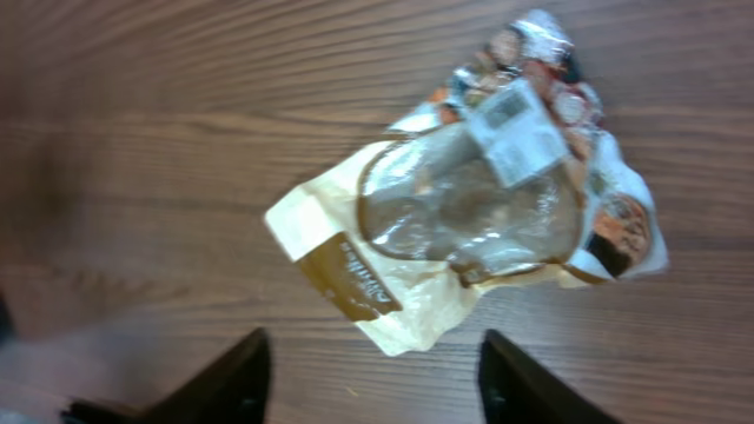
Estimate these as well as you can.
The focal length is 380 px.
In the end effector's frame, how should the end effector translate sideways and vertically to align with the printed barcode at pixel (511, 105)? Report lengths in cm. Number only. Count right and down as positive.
[7.6, -3.6]
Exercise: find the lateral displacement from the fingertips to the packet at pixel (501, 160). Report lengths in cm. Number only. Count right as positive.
7.2
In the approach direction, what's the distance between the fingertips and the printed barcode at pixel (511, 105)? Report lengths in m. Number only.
0.145
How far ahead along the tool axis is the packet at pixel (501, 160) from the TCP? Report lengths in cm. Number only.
13.8
